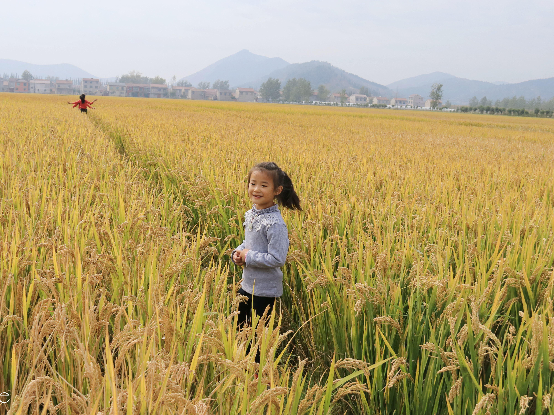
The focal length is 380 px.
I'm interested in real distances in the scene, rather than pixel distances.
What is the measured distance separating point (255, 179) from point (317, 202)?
878 mm

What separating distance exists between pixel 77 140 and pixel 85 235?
4.39 metres

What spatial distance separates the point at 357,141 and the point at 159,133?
430 cm

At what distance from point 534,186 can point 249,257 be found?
3.89 m

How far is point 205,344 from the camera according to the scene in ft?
4.21

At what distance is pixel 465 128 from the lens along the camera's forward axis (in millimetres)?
18749

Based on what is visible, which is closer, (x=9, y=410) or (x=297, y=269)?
(x=9, y=410)

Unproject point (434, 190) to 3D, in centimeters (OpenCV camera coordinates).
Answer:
(158, -17, 393)

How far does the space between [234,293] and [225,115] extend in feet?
59.3

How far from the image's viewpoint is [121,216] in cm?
267

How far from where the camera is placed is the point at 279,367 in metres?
1.65

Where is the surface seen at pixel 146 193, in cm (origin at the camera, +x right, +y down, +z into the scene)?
(-119, -13, 343)

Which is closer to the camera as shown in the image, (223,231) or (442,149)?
(223,231)

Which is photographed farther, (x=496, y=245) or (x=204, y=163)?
(x=204, y=163)

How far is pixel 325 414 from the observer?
1274 mm

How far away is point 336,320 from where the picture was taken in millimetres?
2093

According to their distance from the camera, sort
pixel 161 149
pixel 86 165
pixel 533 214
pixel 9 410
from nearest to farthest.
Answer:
pixel 9 410 → pixel 533 214 → pixel 86 165 → pixel 161 149

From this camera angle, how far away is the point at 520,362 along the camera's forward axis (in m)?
1.35

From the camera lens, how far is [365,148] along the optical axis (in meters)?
7.31

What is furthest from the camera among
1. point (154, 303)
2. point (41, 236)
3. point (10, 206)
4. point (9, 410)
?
point (10, 206)

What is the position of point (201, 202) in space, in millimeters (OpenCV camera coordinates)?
(-608, -37, 3026)

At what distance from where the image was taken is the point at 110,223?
2.67 m

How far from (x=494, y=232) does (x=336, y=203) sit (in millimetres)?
1153
